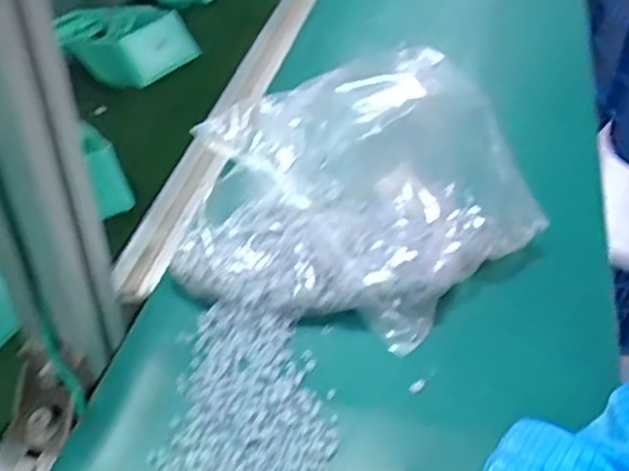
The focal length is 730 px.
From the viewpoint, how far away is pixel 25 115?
0.305m

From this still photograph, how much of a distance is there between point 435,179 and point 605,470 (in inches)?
10.57

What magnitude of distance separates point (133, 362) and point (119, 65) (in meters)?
0.323

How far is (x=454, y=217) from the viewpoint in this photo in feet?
1.590

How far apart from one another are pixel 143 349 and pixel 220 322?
0.168ft

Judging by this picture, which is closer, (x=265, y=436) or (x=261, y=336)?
(x=265, y=436)

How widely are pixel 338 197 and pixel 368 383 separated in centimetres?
12.6

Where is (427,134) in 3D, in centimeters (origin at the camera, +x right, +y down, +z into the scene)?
(7.7, -7.0, 49.7)

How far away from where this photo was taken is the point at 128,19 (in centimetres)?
71.5

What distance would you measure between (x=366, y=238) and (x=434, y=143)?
0.084m

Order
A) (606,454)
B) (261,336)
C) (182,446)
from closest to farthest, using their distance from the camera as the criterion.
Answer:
(606,454) → (182,446) → (261,336)

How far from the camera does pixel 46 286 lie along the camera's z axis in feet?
1.198

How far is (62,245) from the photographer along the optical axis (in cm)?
35.4

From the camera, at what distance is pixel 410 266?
47.1 centimetres

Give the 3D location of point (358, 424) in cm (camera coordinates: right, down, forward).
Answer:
(2.5, 10.7, 41.3)

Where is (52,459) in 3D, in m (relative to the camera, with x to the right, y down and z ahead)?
(-0.142, 0.121, 0.392)

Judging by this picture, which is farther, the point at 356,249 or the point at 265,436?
the point at 356,249

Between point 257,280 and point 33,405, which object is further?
point 257,280

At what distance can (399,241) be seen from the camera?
18.93 inches

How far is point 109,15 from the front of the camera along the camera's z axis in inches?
28.53

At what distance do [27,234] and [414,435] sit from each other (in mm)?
234

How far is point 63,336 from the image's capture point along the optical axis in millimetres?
390

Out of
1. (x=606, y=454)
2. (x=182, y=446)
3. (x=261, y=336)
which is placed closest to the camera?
(x=606, y=454)
